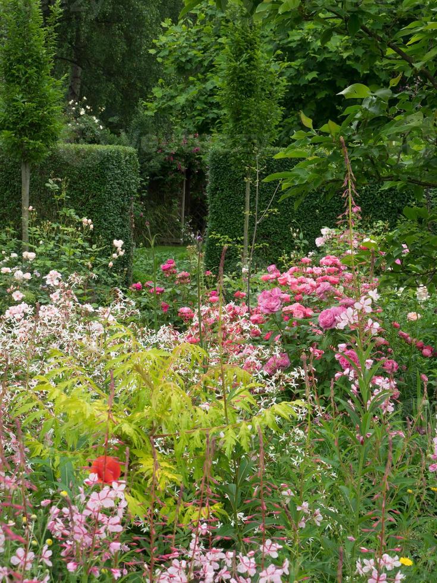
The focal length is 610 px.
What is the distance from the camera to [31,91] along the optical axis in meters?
8.06

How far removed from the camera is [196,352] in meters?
2.16

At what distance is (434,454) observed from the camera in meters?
2.12

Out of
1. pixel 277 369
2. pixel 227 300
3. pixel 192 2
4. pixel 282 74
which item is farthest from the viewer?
pixel 282 74

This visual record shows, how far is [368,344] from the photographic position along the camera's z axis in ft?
7.37

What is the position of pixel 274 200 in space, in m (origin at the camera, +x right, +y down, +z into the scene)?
(0.93, -1.50, 10.19)

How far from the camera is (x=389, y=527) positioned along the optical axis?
251cm

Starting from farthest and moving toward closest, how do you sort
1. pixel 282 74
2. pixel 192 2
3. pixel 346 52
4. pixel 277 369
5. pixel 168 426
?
1. pixel 282 74
2. pixel 346 52
3. pixel 277 369
4. pixel 192 2
5. pixel 168 426

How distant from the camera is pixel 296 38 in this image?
1112cm

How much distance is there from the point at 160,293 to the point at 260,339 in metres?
2.00

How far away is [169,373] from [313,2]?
1.72 metres

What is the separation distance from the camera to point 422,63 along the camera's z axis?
2447 mm

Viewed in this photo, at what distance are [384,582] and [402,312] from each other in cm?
409

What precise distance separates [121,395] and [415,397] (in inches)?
110

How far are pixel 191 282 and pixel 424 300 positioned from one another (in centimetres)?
275

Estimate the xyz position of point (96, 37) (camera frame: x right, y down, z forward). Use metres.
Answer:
(-4.31, -8.94, 21.61)

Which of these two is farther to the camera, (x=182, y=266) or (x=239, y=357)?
(x=182, y=266)

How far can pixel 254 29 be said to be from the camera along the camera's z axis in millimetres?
7711

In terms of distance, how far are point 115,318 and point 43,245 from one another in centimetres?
464

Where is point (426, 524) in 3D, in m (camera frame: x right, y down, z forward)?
(0.82, 0.92, 2.43)

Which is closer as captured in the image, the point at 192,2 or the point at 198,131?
the point at 192,2

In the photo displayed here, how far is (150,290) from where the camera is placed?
246 inches

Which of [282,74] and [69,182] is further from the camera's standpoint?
[282,74]
